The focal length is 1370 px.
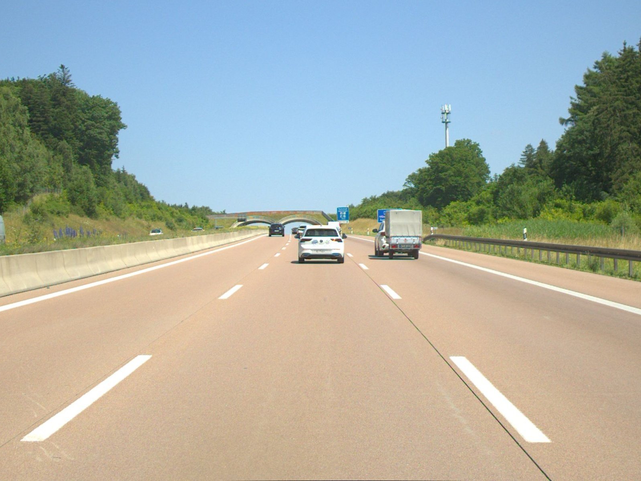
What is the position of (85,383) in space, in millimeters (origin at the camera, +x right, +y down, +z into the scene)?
(-2207, 1339, 12954)

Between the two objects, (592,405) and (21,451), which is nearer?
(21,451)

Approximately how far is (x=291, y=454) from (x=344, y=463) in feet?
1.57

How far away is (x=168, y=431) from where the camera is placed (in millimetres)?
10000

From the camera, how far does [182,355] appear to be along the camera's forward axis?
51.2ft

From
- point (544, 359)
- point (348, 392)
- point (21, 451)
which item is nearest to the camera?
point (21, 451)

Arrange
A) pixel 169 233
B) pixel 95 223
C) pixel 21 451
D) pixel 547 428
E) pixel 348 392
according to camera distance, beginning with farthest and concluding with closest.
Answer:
1. pixel 169 233
2. pixel 95 223
3. pixel 348 392
4. pixel 547 428
5. pixel 21 451

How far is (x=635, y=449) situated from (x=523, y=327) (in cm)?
1042

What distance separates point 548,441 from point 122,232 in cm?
4061

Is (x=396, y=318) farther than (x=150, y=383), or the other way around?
(x=396, y=318)

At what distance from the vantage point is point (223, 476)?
326 inches

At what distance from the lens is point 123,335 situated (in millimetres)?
18523

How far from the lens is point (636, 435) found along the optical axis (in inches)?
388

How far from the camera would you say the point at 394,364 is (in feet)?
48.1

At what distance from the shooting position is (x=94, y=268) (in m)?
38.3

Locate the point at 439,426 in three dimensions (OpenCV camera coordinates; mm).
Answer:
(894, 1383, 10288)

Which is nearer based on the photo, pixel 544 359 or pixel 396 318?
pixel 544 359

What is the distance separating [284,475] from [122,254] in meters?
36.4

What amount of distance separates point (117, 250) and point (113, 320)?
22.2 m

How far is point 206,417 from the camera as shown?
10727 mm

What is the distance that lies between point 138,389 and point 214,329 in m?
6.74

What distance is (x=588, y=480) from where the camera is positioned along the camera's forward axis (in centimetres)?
810

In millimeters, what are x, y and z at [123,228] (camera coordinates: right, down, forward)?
(-7651, -451, 53541)
